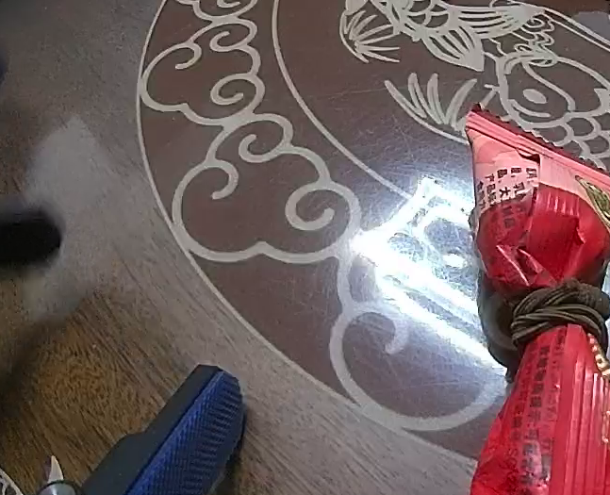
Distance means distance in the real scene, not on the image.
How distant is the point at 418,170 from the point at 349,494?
0.10m

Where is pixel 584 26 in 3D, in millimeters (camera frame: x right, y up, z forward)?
(102, 84, 191)

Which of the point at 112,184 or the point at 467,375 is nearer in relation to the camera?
the point at 467,375

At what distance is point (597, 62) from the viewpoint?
179 millimetres

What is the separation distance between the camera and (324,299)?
0.511 ft

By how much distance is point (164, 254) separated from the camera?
17.6cm

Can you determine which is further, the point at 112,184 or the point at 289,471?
the point at 112,184

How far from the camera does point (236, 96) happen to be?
205 mm

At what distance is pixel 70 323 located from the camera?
17.1 centimetres

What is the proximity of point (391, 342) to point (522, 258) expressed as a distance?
4.6 cm

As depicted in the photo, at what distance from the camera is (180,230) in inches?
7.04

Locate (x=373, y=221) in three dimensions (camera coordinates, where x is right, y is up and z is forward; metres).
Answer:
(0.020, 0.007, 0.165)

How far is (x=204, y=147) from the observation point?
0.20 metres

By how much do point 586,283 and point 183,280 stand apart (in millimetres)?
111

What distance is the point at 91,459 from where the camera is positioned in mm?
147

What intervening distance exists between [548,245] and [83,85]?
0.664 ft

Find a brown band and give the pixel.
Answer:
[559, 309]
